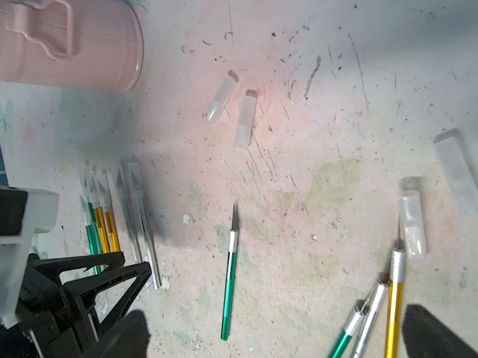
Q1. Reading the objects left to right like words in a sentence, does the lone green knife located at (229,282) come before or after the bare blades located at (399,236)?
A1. before

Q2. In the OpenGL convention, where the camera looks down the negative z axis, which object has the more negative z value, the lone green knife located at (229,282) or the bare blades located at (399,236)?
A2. the lone green knife

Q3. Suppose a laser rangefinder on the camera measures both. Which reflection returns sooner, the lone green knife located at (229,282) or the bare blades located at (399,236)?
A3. the bare blades

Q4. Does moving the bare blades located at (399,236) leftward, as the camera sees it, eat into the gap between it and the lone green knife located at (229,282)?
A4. yes

